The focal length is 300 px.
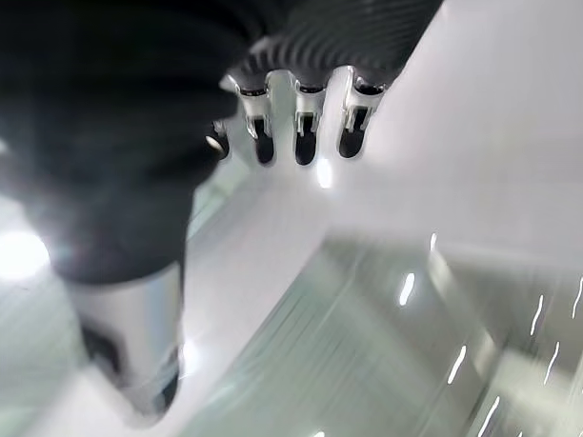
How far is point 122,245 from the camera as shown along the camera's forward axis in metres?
0.06

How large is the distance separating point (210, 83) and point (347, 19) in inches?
1.84

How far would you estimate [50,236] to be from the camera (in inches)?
2.01

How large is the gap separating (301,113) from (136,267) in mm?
136

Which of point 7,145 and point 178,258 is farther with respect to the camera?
point 178,258

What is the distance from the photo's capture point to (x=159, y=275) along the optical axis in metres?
0.07

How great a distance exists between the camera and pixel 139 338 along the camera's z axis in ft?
0.23

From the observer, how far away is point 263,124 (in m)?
0.19

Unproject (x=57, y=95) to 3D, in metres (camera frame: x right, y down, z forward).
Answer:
(-0.033, -0.017, 0.042)

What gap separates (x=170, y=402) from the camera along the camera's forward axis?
0.384 ft

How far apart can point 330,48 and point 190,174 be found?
0.06 m

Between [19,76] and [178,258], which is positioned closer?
[19,76]

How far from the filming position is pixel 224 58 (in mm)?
69

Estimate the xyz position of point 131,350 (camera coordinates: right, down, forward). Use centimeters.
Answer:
(-3.9, 3.2, 7.1)

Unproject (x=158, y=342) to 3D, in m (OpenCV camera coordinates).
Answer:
(-0.034, 0.032, 0.074)

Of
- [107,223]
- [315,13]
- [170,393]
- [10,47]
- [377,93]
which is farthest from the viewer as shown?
[377,93]

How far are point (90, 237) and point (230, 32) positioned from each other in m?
0.05

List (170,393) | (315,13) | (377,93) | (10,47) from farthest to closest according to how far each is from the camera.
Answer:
(377,93) > (170,393) > (315,13) > (10,47)

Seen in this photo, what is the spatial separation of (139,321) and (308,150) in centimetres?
14.7

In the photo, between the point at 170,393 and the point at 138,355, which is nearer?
the point at 138,355

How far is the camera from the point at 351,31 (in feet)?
0.29

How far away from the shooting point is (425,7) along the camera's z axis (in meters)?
0.09

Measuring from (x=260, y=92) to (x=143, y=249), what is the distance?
12.4 centimetres
